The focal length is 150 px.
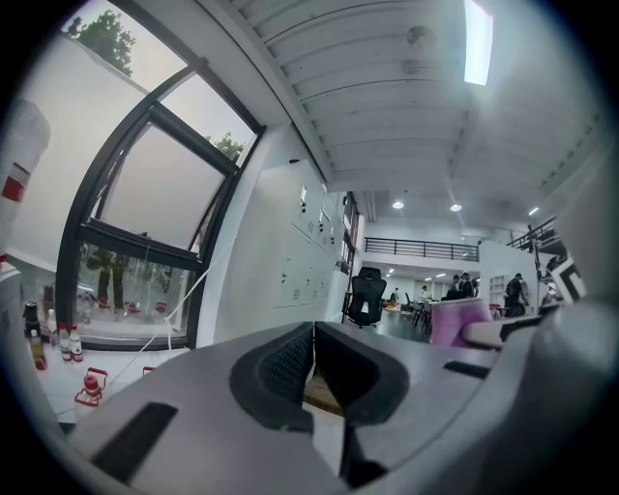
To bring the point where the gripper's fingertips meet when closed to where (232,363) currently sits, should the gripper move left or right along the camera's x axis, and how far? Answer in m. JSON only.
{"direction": "left", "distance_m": 0.042}

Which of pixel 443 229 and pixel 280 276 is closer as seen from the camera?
pixel 280 276

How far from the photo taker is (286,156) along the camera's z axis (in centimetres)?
131.5

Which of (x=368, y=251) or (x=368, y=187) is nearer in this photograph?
(x=368, y=187)

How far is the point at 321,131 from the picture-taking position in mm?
1555

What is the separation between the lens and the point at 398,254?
20.335 feet

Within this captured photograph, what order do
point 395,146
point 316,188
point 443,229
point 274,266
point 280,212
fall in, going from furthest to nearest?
point 443,229, point 395,146, point 316,188, point 280,212, point 274,266

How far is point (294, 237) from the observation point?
810 millimetres

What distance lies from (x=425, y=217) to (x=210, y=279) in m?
7.948

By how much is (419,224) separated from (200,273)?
26.337 feet

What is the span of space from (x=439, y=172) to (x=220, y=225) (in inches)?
110.44

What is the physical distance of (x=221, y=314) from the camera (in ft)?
2.584

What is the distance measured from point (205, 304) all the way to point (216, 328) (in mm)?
218

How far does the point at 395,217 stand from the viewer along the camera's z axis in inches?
256.01

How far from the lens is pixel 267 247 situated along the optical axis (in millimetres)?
764

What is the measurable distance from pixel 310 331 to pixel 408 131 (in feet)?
6.959

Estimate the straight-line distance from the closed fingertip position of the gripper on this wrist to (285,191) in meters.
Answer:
0.838

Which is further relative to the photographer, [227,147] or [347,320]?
[347,320]

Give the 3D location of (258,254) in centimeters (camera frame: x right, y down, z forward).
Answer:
(-29.1, 3.4, 77.7)

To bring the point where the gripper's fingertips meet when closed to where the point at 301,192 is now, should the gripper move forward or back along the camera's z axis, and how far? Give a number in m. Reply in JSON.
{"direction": "forward", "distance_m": 0.720}

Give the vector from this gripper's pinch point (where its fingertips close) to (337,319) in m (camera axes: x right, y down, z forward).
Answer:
(0.290, 0.775, 1.481)

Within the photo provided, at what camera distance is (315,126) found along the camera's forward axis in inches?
58.98

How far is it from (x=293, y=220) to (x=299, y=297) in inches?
18.95

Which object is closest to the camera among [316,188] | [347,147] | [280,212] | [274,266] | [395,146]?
[274,266]

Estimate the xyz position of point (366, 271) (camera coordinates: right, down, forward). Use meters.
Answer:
(0.832, 0.344, 2.134)

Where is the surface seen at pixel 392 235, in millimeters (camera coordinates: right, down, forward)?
(3915, -647, 6546)

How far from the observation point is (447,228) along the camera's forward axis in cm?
536.5
